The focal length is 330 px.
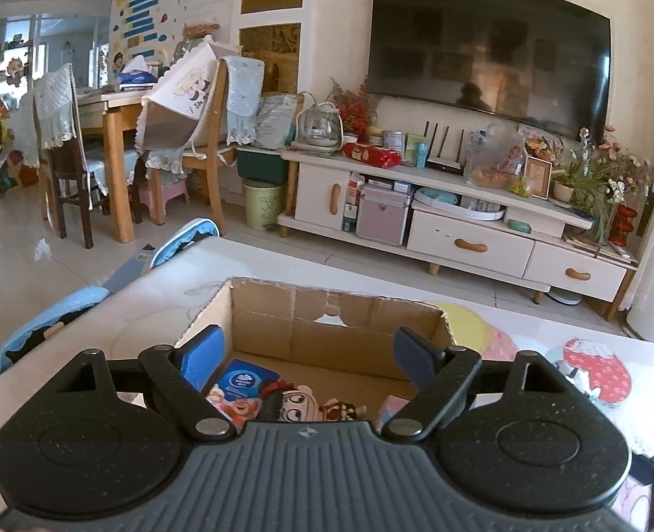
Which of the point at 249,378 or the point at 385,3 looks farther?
the point at 385,3

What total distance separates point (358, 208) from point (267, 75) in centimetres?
90.5

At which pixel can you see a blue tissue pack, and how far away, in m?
[250, 380], 0.283 m

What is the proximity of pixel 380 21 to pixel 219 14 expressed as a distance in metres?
0.946

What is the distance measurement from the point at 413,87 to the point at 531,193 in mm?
691

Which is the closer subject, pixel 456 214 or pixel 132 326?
pixel 132 326

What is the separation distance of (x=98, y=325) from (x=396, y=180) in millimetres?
1166

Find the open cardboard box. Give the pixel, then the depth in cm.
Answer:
[338,320], 30.3 cm

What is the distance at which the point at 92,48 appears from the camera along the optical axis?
6.489ft

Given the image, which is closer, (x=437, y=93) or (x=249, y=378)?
(x=249, y=378)

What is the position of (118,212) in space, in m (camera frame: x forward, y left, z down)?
(1.303, 0.982, -0.243)

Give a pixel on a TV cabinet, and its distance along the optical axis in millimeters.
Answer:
(462, 218), 1218 millimeters

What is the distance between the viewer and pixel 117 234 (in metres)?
1.369

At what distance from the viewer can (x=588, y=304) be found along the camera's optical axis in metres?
1.180

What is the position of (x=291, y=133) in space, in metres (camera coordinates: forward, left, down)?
(1.509, 0.171, -0.646)

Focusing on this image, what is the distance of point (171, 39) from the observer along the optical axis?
154.4 centimetres

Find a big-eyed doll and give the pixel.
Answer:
(292, 402)

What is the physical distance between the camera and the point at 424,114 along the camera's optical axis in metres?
1.339

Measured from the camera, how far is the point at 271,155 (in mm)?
1455

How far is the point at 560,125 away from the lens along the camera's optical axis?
1.078 m

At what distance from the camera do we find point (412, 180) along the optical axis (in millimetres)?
1228
